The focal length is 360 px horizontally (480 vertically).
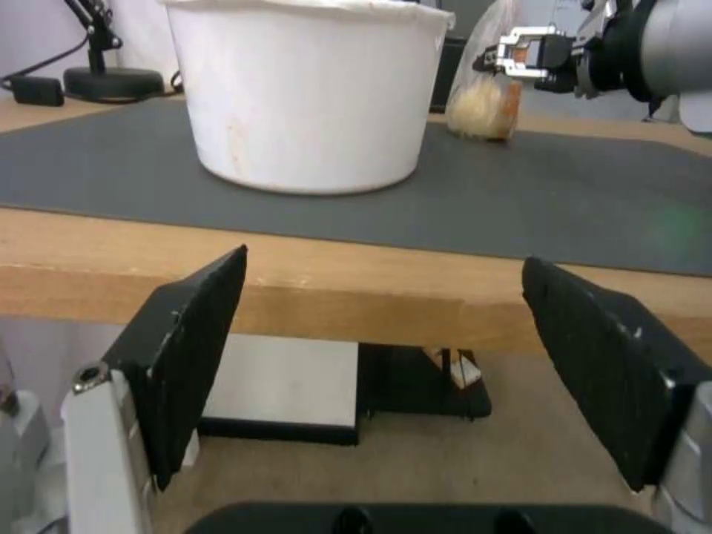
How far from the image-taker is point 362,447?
1.092 meters

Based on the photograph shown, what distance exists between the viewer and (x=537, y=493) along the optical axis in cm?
101.4

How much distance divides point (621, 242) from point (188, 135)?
397 millimetres

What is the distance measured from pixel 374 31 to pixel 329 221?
0.089 meters

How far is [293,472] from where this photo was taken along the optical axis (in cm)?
102.1

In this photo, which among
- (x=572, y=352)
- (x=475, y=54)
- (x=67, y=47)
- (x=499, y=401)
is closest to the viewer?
(x=572, y=352)

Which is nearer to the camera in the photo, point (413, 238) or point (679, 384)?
point (679, 384)

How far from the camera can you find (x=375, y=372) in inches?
49.58

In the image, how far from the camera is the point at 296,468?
1.029 m

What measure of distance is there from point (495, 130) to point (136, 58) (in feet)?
2.427

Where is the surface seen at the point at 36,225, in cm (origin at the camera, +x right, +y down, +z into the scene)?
(-18.3, -1.7, 20.5)

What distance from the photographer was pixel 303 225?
0.222 m

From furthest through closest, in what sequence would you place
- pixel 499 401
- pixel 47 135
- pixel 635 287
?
pixel 499 401 > pixel 47 135 > pixel 635 287

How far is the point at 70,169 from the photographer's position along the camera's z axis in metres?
0.278

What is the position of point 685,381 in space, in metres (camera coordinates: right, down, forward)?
(0.060, 0.016, 0.064)

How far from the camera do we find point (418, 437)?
3.714 feet

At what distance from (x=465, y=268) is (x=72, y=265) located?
7.85 inches

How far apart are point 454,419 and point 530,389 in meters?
0.351

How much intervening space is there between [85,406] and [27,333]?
1.148 metres

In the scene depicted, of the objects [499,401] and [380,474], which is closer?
[380,474]

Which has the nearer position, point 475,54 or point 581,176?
point 581,176

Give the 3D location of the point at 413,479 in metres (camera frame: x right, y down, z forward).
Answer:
(0.167, 0.457, 1.023)

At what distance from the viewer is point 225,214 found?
22.7 centimetres
